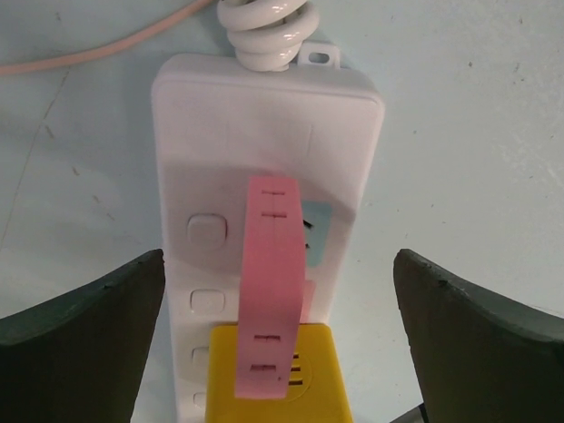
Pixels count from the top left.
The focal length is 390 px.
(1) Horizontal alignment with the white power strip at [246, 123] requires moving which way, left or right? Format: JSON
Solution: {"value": "left"}
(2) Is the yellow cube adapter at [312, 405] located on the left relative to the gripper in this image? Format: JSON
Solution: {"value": false}
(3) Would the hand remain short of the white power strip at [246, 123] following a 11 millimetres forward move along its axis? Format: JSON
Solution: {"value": true}
